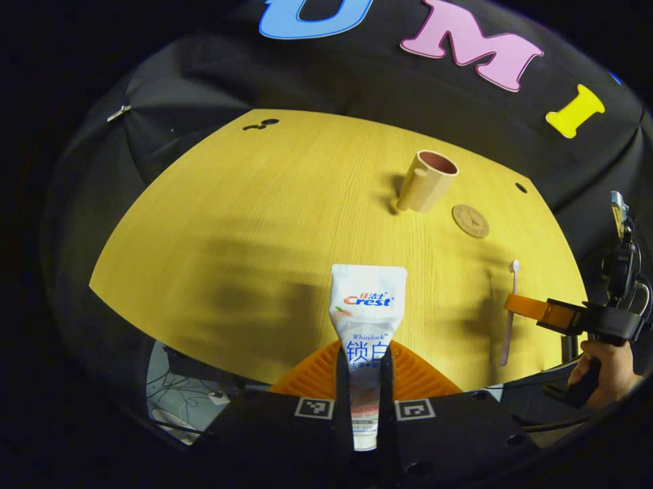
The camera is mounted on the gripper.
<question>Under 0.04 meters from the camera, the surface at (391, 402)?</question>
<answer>No</answer>
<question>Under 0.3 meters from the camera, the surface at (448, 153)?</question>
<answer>No</answer>
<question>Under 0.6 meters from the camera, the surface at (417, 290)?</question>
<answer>Yes</answer>
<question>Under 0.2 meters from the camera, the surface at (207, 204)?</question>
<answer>No</answer>
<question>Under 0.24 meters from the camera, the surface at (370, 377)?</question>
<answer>Yes</answer>
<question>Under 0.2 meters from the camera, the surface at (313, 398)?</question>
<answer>Yes</answer>
